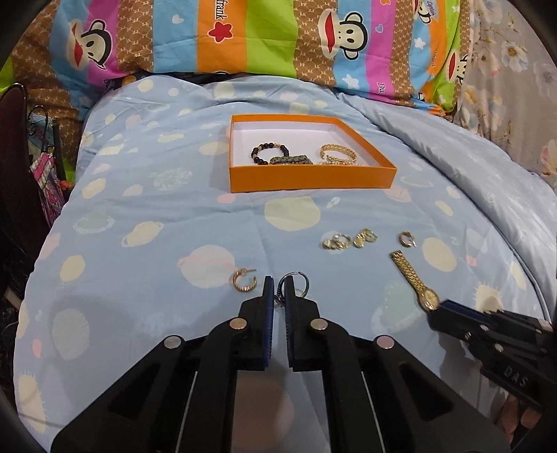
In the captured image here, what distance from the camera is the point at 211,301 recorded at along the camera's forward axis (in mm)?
137

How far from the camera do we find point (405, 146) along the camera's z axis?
0.399 metres

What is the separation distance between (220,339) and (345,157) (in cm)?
31.0

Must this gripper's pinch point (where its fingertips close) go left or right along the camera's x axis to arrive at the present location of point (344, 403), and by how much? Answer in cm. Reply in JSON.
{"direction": "right", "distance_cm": 1.8}

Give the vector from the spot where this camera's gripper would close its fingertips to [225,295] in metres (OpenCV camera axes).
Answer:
(-0.036, 0.013, 0.011)

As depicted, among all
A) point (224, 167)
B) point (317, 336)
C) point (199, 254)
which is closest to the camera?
point (317, 336)

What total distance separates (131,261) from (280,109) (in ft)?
1.441

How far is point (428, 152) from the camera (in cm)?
35.2

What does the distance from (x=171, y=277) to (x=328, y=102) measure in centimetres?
54.7

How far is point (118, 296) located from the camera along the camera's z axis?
5.00 inches

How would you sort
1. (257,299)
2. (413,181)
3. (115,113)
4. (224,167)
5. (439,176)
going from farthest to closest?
(115,113) > (439,176) > (413,181) > (224,167) > (257,299)

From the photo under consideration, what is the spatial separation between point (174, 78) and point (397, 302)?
0.674m

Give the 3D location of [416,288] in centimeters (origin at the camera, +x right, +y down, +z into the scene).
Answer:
(11.6, 5.2, 14.9)

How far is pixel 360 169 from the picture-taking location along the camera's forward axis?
0.228 m

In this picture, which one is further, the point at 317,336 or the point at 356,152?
the point at 356,152

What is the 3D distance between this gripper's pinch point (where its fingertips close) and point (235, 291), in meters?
0.035

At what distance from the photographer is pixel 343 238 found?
18.6 centimetres

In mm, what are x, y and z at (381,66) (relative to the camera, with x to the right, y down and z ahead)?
(380, -592, 564)

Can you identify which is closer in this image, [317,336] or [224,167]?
[317,336]

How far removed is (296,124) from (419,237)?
0.297 m

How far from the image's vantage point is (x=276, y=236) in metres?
0.184

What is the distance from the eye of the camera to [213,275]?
0.152m

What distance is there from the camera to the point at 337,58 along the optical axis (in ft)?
1.687

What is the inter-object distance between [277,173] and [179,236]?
0.114 metres

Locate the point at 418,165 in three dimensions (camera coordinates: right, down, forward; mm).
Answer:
(268, -116, 336)

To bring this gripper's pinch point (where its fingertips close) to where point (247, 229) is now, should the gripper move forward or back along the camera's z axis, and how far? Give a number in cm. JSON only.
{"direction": "forward", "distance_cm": 5.8}
